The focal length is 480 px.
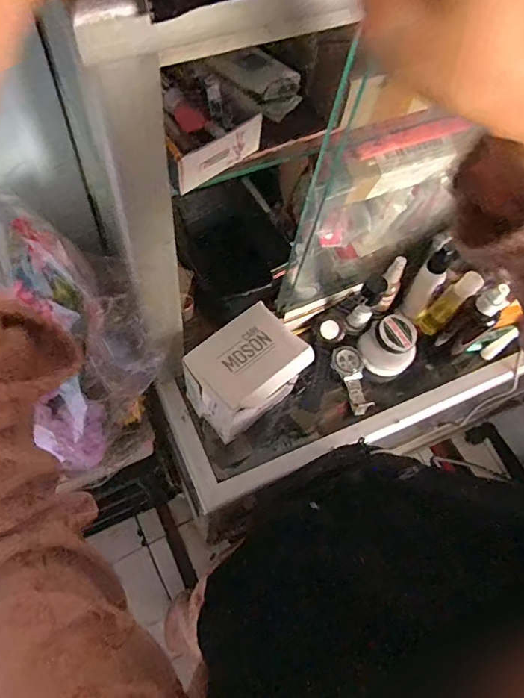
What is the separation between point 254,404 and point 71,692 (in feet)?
1.104

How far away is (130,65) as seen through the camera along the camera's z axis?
0.891 feet

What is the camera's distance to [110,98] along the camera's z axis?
28.4 centimetres

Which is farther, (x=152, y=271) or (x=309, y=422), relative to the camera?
(x=309, y=422)

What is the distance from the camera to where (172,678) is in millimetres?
264

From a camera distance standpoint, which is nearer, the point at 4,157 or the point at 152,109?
the point at 152,109

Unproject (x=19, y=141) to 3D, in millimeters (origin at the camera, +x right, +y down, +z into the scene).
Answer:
(-288, -246, 555)

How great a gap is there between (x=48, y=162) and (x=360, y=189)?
38.6cm

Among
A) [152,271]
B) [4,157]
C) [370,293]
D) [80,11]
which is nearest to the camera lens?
[80,11]

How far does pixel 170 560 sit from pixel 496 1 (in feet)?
4.847

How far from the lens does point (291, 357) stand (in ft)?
1.787

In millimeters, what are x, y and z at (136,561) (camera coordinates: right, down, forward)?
(-361, 612, 1342)

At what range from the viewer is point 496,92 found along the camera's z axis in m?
0.175

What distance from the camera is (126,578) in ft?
4.269

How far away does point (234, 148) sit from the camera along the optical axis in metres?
0.406

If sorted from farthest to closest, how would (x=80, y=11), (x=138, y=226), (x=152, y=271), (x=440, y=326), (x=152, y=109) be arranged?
1. (x=440, y=326)
2. (x=152, y=271)
3. (x=138, y=226)
4. (x=152, y=109)
5. (x=80, y=11)

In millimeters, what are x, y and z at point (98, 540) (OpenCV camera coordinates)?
(-455, 535, 1294)

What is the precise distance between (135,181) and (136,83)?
7.5 centimetres

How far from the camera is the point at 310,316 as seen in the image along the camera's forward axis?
2.360 feet

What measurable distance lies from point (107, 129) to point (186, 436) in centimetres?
43.5

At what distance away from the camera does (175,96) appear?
39.9 cm

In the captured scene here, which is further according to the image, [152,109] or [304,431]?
[304,431]

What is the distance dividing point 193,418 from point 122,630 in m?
0.420
